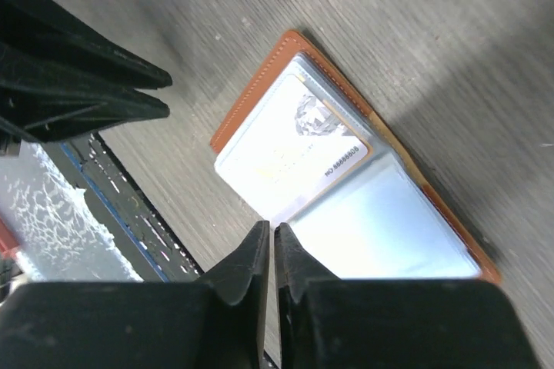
Distance from the fingertips to the brown card holder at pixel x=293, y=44: 9.2 centimeters.
